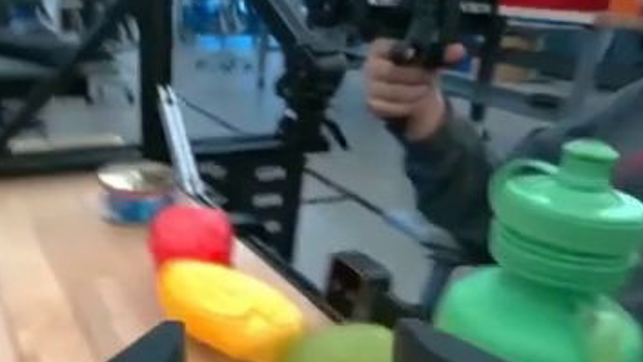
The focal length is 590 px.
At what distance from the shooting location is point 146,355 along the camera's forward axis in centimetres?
8.4

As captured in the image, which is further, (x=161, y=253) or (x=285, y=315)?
(x=161, y=253)

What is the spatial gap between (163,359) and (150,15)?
710mm

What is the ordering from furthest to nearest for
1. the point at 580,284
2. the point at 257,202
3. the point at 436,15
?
the point at 257,202
the point at 436,15
the point at 580,284

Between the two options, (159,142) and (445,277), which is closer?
(159,142)

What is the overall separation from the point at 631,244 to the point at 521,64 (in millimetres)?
4169

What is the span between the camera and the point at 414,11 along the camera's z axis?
69.8 centimetres

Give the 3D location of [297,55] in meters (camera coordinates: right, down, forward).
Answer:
(-0.038, -0.181, 0.880)

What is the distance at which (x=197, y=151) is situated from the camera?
0.832m

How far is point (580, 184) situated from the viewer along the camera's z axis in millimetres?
212

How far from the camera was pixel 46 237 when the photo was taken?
1.798 feet

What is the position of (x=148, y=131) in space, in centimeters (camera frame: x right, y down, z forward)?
(-23.1, -6.6, 77.0)

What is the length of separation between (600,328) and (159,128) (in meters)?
0.647

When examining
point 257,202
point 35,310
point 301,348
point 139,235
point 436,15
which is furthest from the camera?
point 257,202

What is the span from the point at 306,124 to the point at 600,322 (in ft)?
2.389

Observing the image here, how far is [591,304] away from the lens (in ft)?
0.698

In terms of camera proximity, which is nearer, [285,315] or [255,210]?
[285,315]

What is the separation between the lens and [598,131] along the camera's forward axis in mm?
837

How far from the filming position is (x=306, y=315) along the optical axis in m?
0.469

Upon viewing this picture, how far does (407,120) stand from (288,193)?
213 mm

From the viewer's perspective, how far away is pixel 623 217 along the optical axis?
20.5 centimetres

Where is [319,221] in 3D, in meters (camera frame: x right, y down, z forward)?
(-0.020, 0.209, 3.050)

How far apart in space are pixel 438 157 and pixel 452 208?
0.282ft
